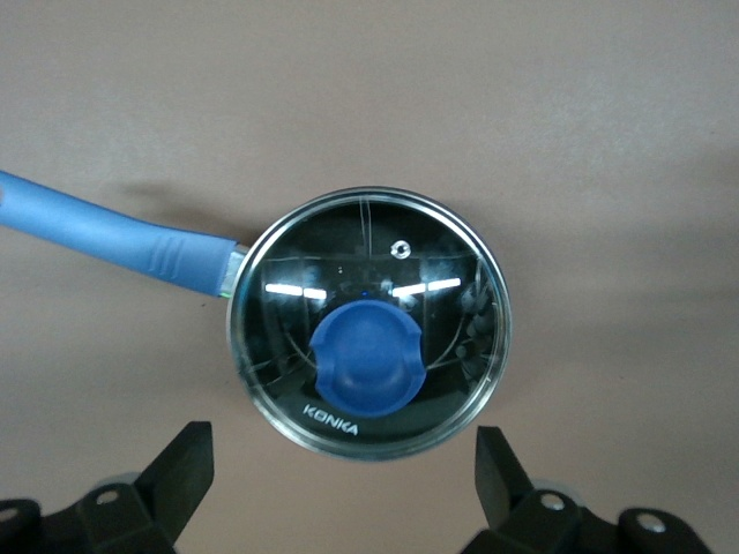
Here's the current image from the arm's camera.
How long would a straight line from the spot at (164, 164) to the blue knob at (367, 357) be (inches)?

9.0 in

Distance of the spot at (187, 304) from the lens (inches)?

14.2 in

For my depth test, please say which of the spot at (603, 180) and the blue knob at (367, 357) is the farther object.

the spot at (603, 180)

What distance separates the spot at (538, 74) from the camera (inches)?

12.9 in

Range to the spot at (20, 144) (inches)?

13.3 in

